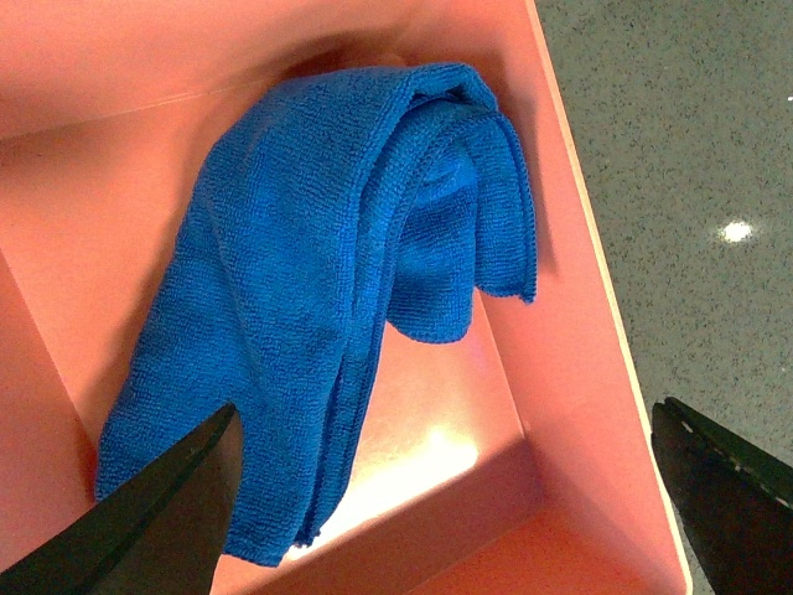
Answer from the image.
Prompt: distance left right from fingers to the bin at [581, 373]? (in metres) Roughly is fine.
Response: Right 0.08 m

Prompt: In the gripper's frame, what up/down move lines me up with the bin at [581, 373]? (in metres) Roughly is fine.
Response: Down 0.07 m

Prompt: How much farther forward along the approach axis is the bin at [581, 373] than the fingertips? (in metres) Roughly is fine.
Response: 0.11 m

